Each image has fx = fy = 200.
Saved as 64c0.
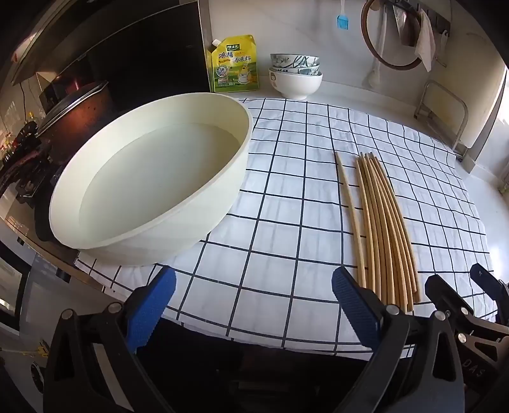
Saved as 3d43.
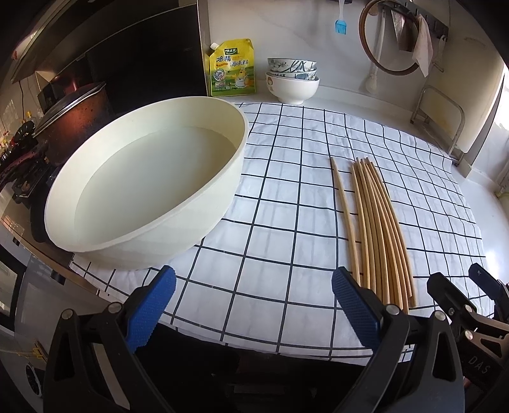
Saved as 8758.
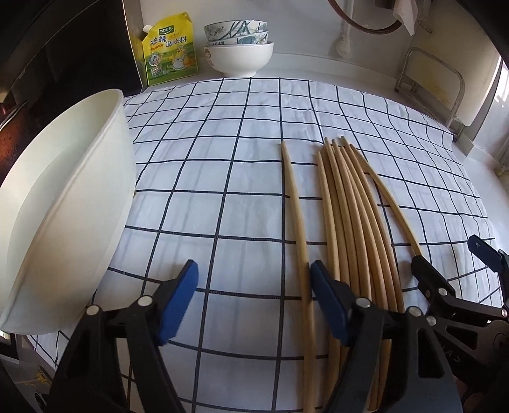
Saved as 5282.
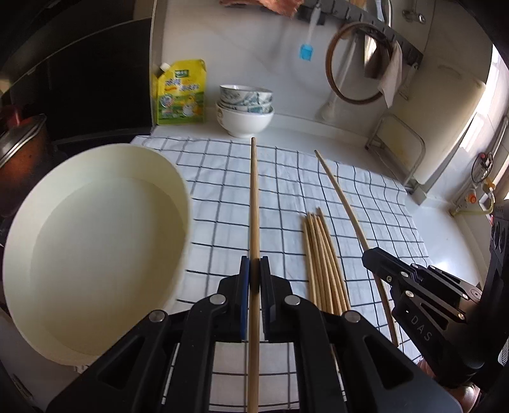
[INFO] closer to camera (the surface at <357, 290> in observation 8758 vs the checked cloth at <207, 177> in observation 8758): The surface at <357, 290> in observation 8758.
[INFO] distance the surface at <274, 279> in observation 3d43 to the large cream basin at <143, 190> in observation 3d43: 0.18 metres.
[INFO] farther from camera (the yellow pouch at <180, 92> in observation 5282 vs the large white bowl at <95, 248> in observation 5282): The yellow pouch.
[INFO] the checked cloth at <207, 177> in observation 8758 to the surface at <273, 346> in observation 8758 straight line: 0.14 metres.
